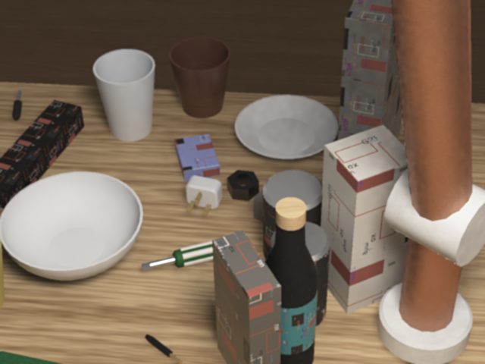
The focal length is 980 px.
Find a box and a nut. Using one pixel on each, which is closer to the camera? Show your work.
Box: at (245, 302), depth ≈ 96.9 cm
Nut: at (242, 180), depth ≈ 133.5 cm
Compare the depths: 96.9 < 133.5
Closer to the camera: box
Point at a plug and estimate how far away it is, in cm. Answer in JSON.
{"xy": [17, 107], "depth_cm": 146.1}
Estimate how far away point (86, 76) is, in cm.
292.7
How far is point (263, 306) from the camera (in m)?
0.973
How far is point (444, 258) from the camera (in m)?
1.020
